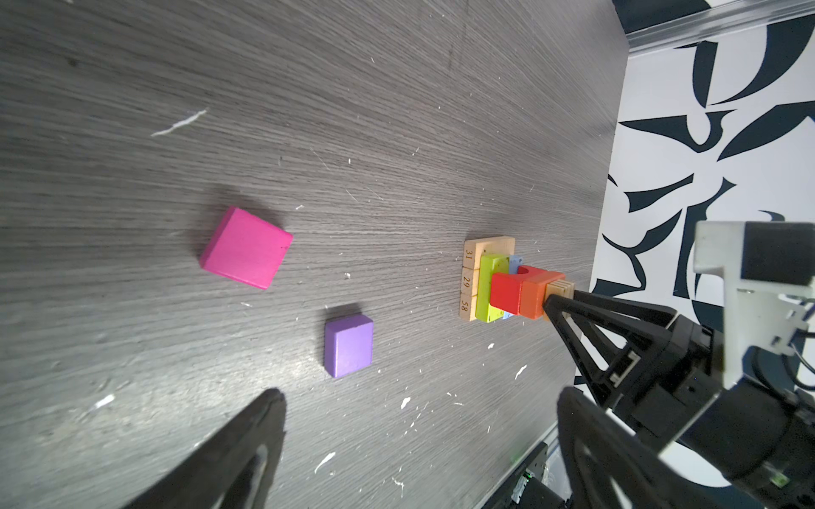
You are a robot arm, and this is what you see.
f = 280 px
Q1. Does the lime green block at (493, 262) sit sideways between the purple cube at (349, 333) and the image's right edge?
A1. Yes

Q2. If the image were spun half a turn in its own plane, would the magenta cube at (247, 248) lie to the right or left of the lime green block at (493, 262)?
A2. Right

